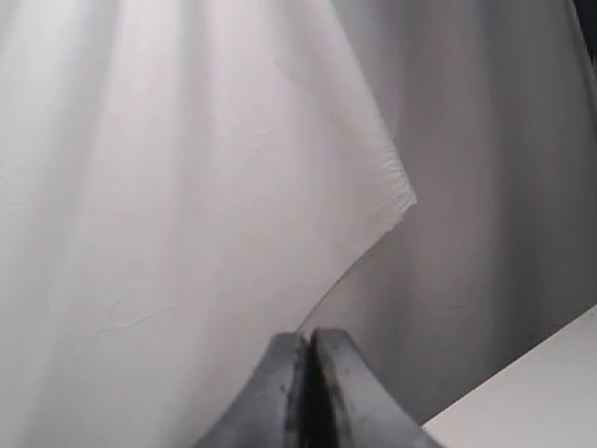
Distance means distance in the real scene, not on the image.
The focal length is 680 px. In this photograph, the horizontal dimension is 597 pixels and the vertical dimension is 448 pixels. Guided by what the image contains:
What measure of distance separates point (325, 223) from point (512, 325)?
0.330m

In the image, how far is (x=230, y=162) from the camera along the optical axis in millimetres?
846

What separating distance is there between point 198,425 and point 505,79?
0.625 meters

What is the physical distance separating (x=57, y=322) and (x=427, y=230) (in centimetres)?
49.5

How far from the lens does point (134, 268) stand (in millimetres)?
825

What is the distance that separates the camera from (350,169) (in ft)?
2.913

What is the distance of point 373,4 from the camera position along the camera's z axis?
913mm

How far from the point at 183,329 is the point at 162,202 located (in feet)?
0.527

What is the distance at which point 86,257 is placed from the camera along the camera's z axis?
811mm

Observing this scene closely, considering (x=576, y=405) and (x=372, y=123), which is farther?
(x=372, y=123)

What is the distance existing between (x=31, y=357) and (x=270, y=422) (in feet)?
2.623

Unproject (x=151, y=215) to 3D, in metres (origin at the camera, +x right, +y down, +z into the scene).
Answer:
(-0.178, -0.011, 0.824)

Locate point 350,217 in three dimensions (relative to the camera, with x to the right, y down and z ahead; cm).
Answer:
(6.9, -0.8, 89.8)

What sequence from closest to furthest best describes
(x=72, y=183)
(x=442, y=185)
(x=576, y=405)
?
1. (x=576, y=405)
2. (x=72, y=183)
3. (x=442, y=185)

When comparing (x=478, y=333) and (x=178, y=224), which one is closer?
(x=178, y=224)

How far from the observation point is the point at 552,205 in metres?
0.979

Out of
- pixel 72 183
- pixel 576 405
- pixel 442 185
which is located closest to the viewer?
pixel 576 405

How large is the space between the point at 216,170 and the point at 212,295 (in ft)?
0.511

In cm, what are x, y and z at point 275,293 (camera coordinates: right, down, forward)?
(-3.0, 9.1, 88.1)

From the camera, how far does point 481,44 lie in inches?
37.29

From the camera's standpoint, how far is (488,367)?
99.6 cm

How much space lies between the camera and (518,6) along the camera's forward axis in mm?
958
